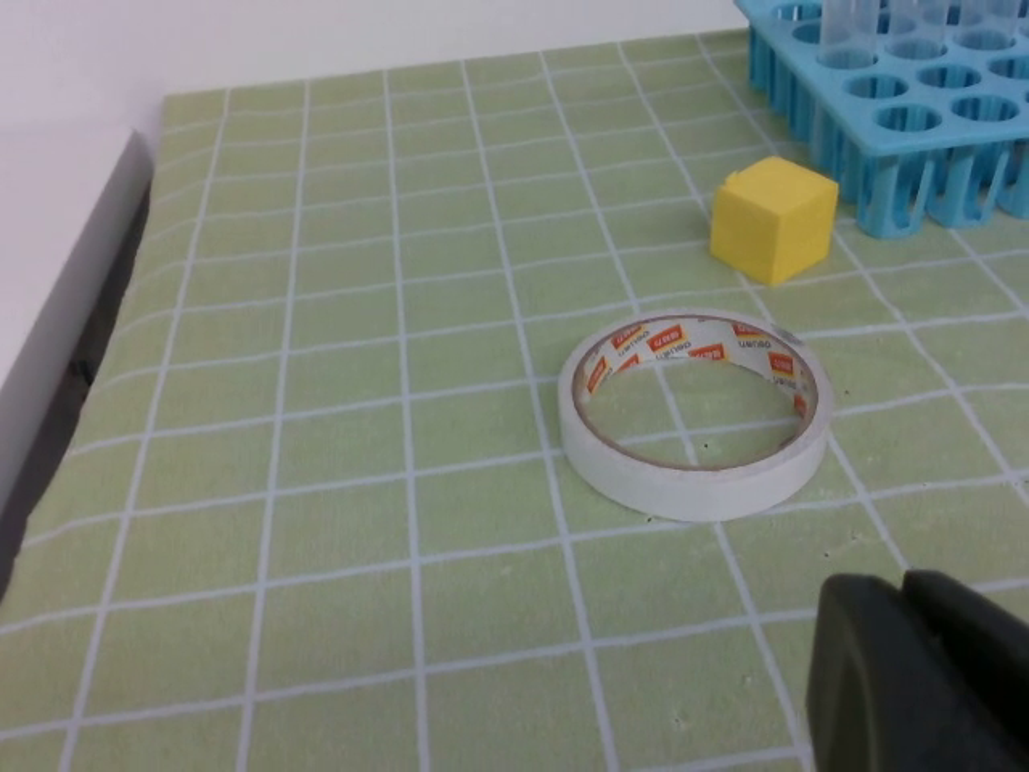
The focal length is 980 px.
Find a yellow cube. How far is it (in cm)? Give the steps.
Pixel: (775, 217)
Edge pixels: (760, 282), (783, 159)
Size in pixels = √((783 - 760)² + (282 - 159)²) = 125 px
Physical size ≈ 5.3 cm
Depth = focal length · physical size / size in pixels = 980 · 5.3 / 125 = 41.6 cm
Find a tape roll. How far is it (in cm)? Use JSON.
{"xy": [695, 415], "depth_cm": 35.3}
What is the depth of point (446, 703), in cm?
27.0
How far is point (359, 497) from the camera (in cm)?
33.4
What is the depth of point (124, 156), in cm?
57.5
